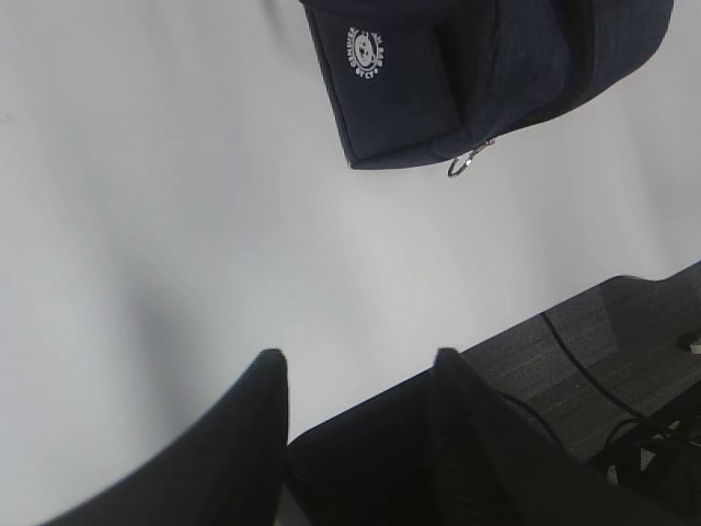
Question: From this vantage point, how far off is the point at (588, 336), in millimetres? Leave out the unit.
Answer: 1073

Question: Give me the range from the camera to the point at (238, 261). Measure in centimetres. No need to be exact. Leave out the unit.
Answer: 31

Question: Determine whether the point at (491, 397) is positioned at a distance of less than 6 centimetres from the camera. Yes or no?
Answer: no

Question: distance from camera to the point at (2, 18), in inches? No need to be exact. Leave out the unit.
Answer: 10

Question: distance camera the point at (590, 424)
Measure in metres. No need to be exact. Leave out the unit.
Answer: 1.10

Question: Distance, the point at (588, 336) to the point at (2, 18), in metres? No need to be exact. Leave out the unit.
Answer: 1.07

